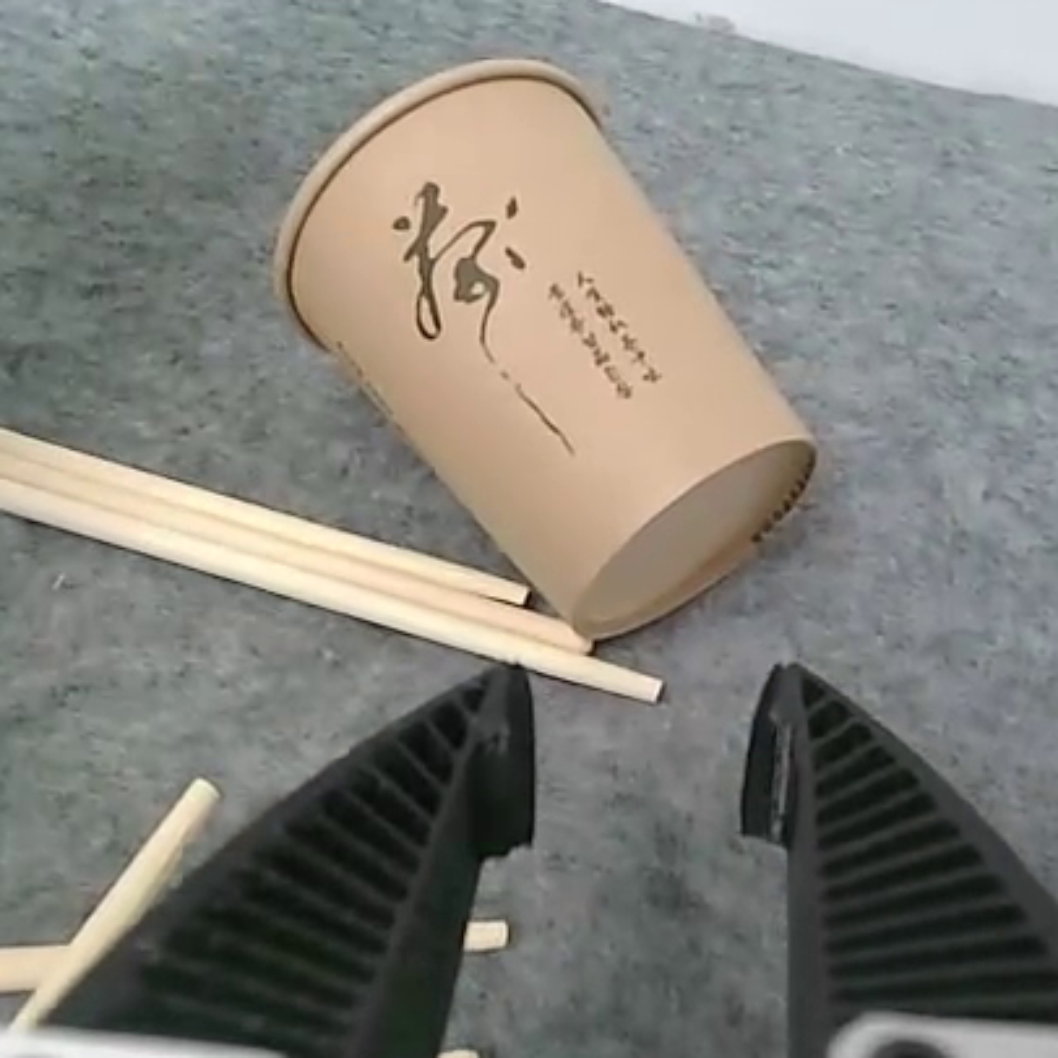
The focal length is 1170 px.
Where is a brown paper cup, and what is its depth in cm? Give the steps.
Pixel: (475, 251)
Endpoints: (376, 111), (697, 592)
Size in the image = √((697 - 376)² + (592 - 111)²) = 578 px
Real size ≈ 10.4 cm
Depth = focal length × real size / size in the image = 1170 × 10.4 / 578 = 21.1 cm
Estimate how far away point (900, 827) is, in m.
0.106
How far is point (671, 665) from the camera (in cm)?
21.8
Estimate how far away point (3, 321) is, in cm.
24.9
